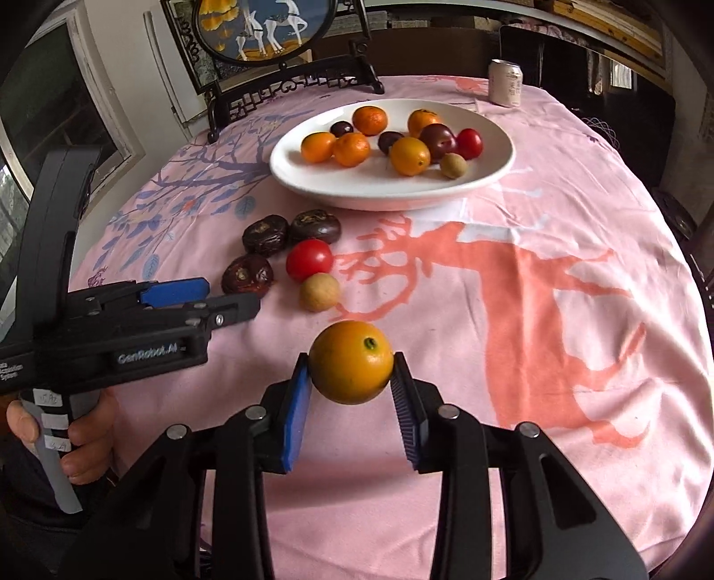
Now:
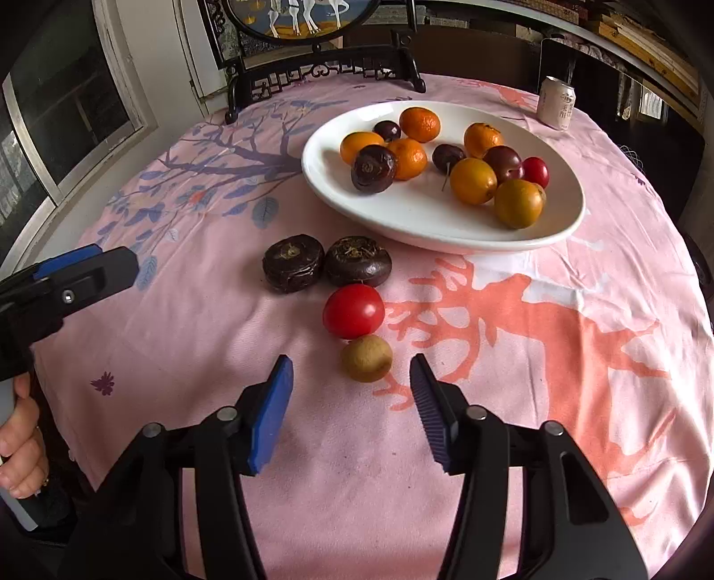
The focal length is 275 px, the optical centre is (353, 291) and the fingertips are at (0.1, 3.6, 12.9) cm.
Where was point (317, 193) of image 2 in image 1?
[281, 182]
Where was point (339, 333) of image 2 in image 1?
[298, 278]
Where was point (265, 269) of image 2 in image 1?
[245, 244]
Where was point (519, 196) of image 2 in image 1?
[448, 159]
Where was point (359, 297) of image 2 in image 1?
[311, 248]
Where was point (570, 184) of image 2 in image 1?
[502, 145]
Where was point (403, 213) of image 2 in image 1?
[349, 186]
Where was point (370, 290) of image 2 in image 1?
[320, 243]
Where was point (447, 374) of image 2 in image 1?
[388, 300]
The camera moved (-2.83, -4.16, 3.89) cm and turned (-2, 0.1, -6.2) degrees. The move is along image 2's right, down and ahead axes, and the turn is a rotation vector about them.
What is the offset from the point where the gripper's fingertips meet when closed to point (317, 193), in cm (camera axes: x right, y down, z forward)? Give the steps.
Match in image 1: (281, 182)
Lens distortion: too large to triangulate
Depth by eye ~ 17.7 cm
Right of the camera ~ -2.4 cm
Down from the camera ~ -6.6 cm
From the fingertips = (right, down, depth) - fingertips = (-2.4, -6.6, 17.7) - (0.1, 3.6, 12.9) = (-2.5, -10.2, 4.8) cm
If I closed now, would that point be between the fingertips? no
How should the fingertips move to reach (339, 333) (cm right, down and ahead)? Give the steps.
Match in image 1: (298, 278)
Lens distortion: small
Corrected for the turn = (298, 278) rotated by (2, -0.1, 6.2) degrees = (300, 262)
Disparity in y = 262 - 333 = -71 px
Pixels from centre = 262 - 291 = -29 px
Depth = (focal length * move down - pixels from centre * move ahead) / disparity = (275 * (-4.16) - (-29) * 3.89) / (-71) = (-1144 - (-112.81)) / (-71) = -1031.19 / (-71) = 14.5 cm
Right of the camera = (x - centre x) * depth / focal length = (339 - 353) * 14.5 / 275 = -0.7 cm
Down from the camera = (y - centre y) * depth / focal length = (333 - 291) * 14.5 / 275 = 2.2 cm
From the fingertips = (right, down, depth) - fingertips = (-0.7, 2.2, 14.5) - (0.1, 3.6, 12.9) = (-0.8, -1.4, 1.6) cm
If I closed now, would that point be between the fingertips? no
